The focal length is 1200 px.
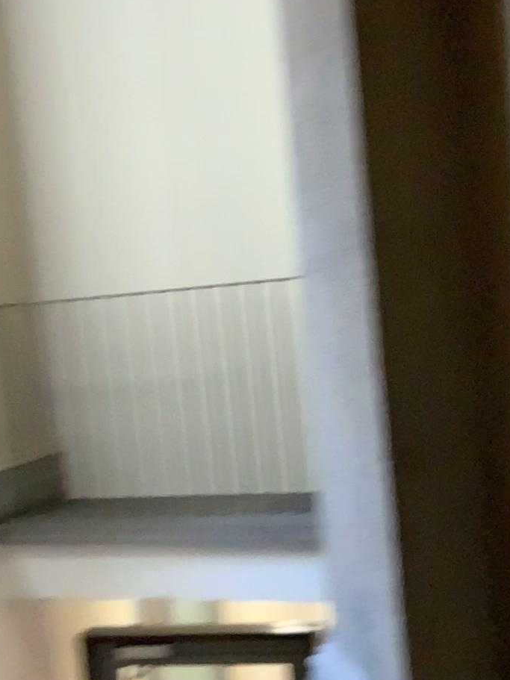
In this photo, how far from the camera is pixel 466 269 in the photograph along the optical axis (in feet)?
5.89

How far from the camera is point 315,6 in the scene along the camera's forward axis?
6.11ft

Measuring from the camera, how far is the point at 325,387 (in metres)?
2.05

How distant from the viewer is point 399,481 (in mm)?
1787

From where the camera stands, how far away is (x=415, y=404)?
1.79 m

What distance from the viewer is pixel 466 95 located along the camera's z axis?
5.82 ft

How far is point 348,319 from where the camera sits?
1.88m

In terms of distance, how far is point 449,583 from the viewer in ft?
5.98

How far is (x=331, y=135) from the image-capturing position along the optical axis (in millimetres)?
1838
